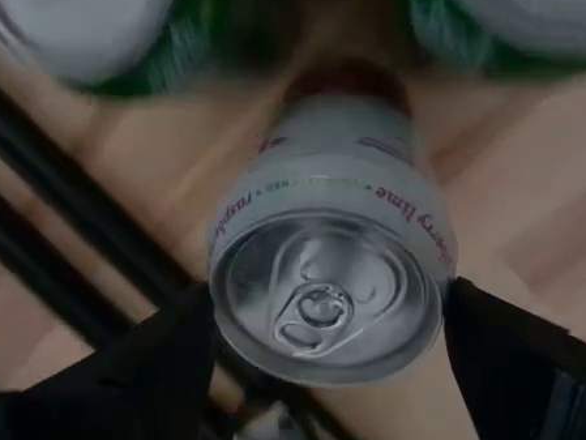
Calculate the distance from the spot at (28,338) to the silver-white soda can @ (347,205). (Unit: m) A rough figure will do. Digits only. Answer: 0.29
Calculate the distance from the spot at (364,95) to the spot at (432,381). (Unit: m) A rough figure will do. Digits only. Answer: 0.17
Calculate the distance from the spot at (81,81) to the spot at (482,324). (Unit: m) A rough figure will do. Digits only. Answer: 0.11
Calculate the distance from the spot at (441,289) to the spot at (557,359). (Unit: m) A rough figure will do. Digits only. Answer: 0.03
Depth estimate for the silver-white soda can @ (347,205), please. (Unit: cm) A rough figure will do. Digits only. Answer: 9
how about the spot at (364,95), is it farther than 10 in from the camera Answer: no
